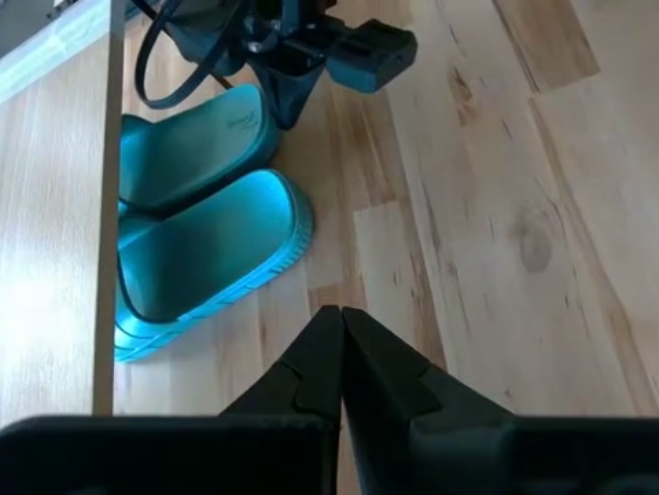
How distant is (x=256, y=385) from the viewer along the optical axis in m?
0.07

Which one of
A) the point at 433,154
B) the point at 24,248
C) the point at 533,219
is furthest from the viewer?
the point at 433,154

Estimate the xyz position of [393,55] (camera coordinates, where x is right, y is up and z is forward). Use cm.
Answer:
(3.6, 10.8, 25.2)

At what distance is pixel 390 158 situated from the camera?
33.3cm

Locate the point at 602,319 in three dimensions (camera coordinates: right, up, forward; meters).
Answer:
(0.149, -0.040, 0.249)

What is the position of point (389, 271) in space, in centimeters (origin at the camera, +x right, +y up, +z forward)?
(4.1, -1.7, 30.9)

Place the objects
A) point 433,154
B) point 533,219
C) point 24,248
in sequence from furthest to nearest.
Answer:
point 433,154, point 533,219, point 24,248

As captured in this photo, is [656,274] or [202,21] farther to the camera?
[202,21]

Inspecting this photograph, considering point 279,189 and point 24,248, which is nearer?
point 24,248

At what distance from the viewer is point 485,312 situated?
0.28 m

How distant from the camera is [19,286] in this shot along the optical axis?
9.29 inches

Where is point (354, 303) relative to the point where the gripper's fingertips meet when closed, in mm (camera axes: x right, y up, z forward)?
(13, -19, 202)

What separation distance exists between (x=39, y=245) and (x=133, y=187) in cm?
17.5

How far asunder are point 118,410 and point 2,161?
0.22 m

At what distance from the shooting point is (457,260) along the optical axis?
0.955 feet

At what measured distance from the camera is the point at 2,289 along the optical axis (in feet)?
0.79

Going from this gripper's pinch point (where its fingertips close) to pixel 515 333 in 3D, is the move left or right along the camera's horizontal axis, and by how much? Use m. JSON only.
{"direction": "right", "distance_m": 0.104}

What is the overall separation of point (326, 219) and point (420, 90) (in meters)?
0.12

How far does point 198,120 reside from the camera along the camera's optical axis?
40.2 centimetres

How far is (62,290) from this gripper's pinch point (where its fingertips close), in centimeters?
17.8

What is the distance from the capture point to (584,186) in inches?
10.74

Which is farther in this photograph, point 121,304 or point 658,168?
point 121,304

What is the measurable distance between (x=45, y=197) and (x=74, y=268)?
0.06 meters

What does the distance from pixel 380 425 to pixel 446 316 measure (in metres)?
0.22

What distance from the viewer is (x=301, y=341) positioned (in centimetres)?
8.3

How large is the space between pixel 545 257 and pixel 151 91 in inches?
16.92

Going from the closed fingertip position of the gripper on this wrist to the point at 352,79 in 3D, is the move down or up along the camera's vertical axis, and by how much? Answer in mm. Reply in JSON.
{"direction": "up", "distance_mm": 115}
